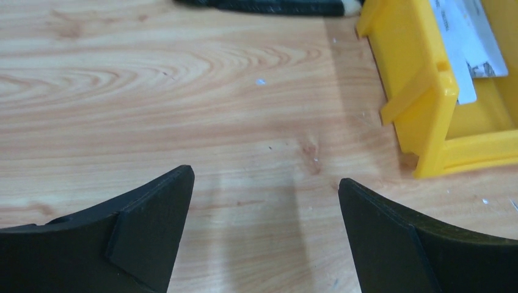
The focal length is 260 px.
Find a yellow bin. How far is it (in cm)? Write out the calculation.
Pixel: (432, 126)
Edge pixels: (437, 26), (437, 174)
Size in the image = 174 − 26 = 148 px
Physical size ≈ 9.4 cm
Depth = focal length × physical size ÷ size in the image = 260 × 9.4 ÷ 148 = 16.5 cm
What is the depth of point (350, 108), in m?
0.225
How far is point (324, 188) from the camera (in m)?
0.204
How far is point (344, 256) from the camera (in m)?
0.189
